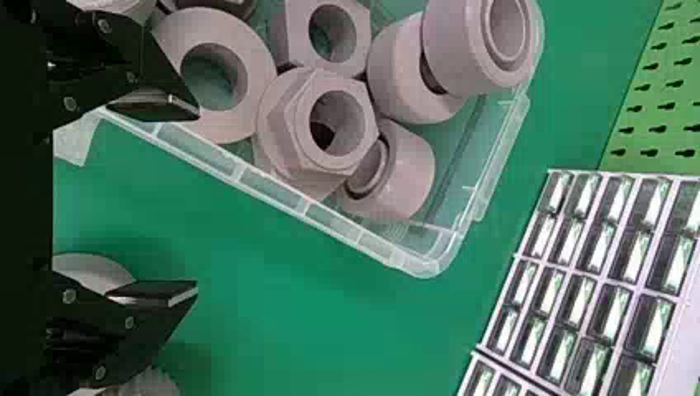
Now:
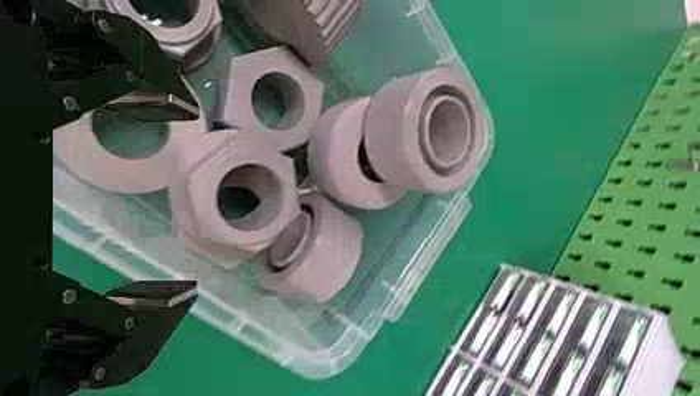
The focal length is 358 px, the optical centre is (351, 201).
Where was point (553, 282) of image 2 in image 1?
[607, 174]
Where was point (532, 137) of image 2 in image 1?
[561, 37]
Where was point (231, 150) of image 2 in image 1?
[314, 80]
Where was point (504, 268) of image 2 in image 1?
[552, 172]
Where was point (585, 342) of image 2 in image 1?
[649, 221]
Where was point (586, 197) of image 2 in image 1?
[621, 92]
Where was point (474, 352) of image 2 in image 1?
[538, 254]
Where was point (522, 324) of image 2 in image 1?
[581, 219]
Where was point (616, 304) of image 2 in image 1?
[676, 179]
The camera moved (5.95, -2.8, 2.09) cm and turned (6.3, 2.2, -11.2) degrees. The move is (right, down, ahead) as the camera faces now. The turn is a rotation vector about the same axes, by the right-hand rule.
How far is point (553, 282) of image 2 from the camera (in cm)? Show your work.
Same point in image 1: (607, 174)
Lens distortion: small
Without the rotation = (607, 174) rotated by (-6.3, -2.2, 11.2) degrees = (585, 261)
Disparity in x = 585 - 553 = 32 px
Pixels from centre = 585 - 351 = 234 px
Depth = (focal length * move right - pixels from centre * move ahead) / disparity = (358 * 5.95 - 234 * 2.09) / 32 = (2130.1 - 489.06) / 32 = 1641.04 / 32 = 51.3 cm
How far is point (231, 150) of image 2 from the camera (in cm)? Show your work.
Same point in image 1: (314, 80)
Lens distortion: small
Without the rotation = (314, 80) rotated by (-6.3, -2.2, 11.2) degrees = (321, 116)
Disparity in x = 321 - 231 = 90 px
Pixels from centre = 321 - 351 = -30 px
Depth = (focal length * move right - pixels from centre * move ahead) / disparity = (358 * 5.95 - (-30) * 2.09) / 90 = (2130.1 - (-62.7)) / 90 = 2192.8 / 90 = 24.4 cm
